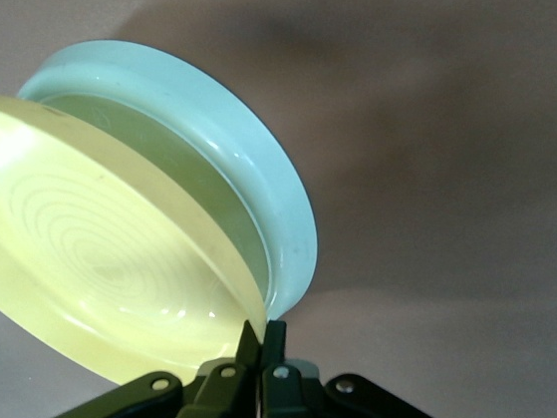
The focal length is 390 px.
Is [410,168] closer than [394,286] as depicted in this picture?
Yes

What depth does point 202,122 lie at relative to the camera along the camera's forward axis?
0.14 m

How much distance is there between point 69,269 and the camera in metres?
0.19

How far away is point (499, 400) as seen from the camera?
199 millimetres

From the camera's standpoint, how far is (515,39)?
11.1cm

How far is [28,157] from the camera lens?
14.5 cm

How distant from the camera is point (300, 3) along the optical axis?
129mm

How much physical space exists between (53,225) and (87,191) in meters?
0.04

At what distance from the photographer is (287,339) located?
0.790 feet

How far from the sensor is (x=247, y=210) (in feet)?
0.51

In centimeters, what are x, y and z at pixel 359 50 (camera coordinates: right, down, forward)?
(2.8, -5.4, 13.0)

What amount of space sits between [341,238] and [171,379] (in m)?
0.10

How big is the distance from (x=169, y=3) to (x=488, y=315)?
189mm

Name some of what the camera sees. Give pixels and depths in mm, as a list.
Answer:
- green plate (221, 132): 147 mm

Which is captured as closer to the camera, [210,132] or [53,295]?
[210,132]

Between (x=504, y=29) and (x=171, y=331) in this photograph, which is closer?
(x=504, y=29)

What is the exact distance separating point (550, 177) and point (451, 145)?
0.113ft

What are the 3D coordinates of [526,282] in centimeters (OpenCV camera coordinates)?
(10.2, 3.0, 15.5)
